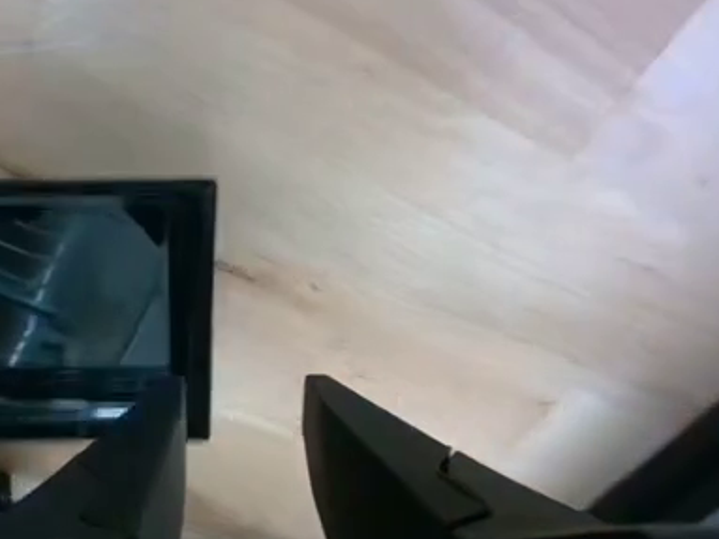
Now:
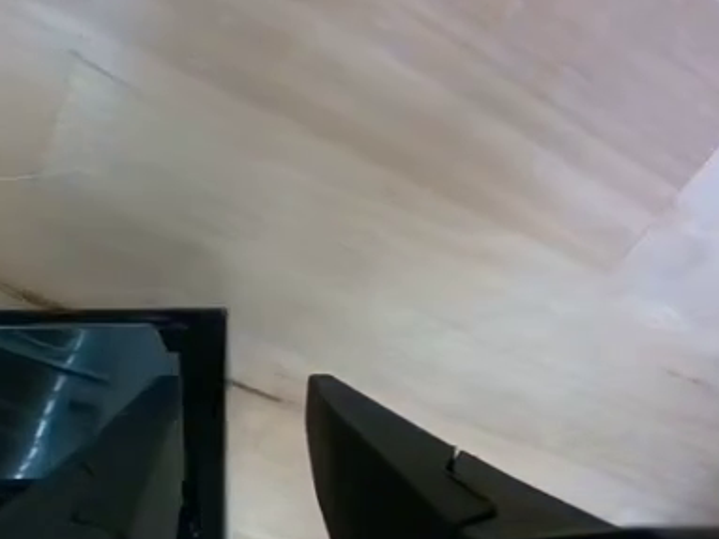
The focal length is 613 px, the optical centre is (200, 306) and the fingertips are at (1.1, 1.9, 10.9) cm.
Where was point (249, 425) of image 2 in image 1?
[232, 306]
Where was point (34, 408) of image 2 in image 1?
[28, 292]
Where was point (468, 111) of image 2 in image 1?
out of view
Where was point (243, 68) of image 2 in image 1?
out of view
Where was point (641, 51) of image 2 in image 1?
out of view
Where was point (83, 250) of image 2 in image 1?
[73, 123]
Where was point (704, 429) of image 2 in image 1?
[651, 314]
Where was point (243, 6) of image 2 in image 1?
out of view
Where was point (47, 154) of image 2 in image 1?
[38, 26]
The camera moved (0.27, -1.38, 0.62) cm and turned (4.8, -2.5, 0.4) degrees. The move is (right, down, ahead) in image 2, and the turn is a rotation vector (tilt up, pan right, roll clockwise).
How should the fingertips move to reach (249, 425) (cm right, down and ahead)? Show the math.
Same point in image 1: (232, 306)
Lens distortion: small
Without the rotation = (232, 306) rotated by (-4.8, 2.5, -0.4) degrees = (259, 357)
Disparity in y = 357 - 425 = -68 px
Pixels from centre = 357 - 306 = 51 px
Depth = (focal length · move down - pixels from centre · move ahead) / disparity = (613 · (-1.38) - 51 · 0.62) / (-68) = (-845.94 - 31.62) / (-68) = -877.56 / (-68) = 12.9 cm
Right of the camera = (x - centre x) · depth / focal length = (249 - 200) · 12.9 / 613 = 1.0 cm
Down from the camera = (y - centre y) · depth / focal length = (425 - 306) · 12.9 / 613 = 2.5 cm
From the fingertips = (right, down, depth) - fingertips = (1.0, 2.5, 12.9) - (1.1, 1.9, 10.9) = (-0.1, 0.6, 2.0) cm
Is that point where the fingertips would close? no
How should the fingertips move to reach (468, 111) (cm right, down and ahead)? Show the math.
Same point in image 1: out of view, so can't triangulate
Depth ≈ 10.1 cm
Right of the camera = (x - centre x) · depth / focal length = (468 - 200) · 10.1 / 613 = 4.4 cm
Down from the camera = (y - centre y) · depth / focal length = (111 - 306) · 10.1 / 613 = -3.2 cm
From the fingertips = (right, down, depth) - fingertips = (4.4, -3.2, 10.1) - (1.1, 1.9, 10.9) = (3.3, -5.1, -0.8) cm
Is that point where the fingertips would close? no
